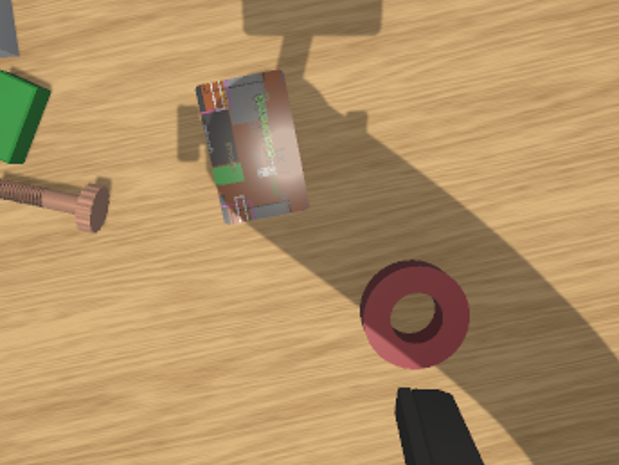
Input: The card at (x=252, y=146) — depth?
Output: about 312 mm
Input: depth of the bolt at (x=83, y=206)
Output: about 287 mm
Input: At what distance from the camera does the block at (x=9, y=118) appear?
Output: about 288 mm
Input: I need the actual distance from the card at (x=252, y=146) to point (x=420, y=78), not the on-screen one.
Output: about 109 mm
